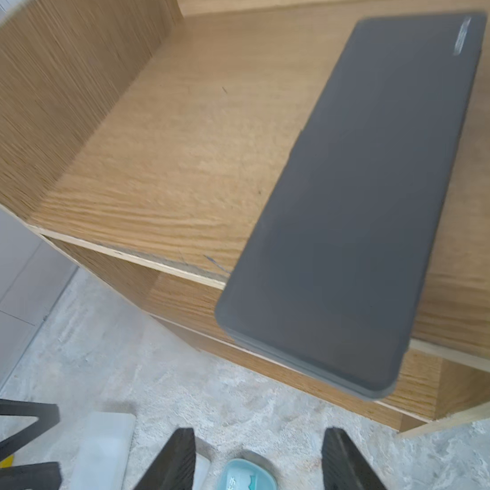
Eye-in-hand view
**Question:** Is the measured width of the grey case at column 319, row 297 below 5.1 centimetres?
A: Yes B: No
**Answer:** B

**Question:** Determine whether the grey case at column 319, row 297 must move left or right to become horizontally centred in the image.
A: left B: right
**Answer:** A

